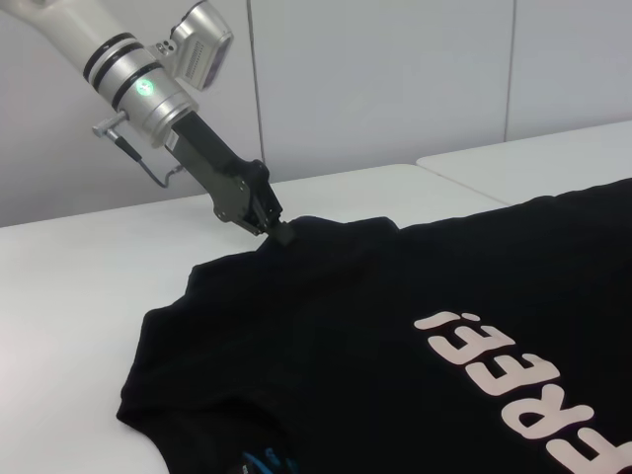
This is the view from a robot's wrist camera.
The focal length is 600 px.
The camera sees the pale wall at pixel (394, 90) at a depth of eight hundred sixty millimetres.
The camera is separated from point (602, 248) by five hundred fifty-seven millimetres.
Relative to the camera, point (564, 66) sits at a depth of nine hundred forty-two millimetres.
In camera coordinates, point (247, 31) has a depth of seven hundred sixty-three millimetres.
distance from point (602, 248) to the pale wall at pixel (394, 90) is roughly four hundred six millimetres
Point (564, 66) and point (178, 226) sit about six hundred fifty-three millimetres from each other.
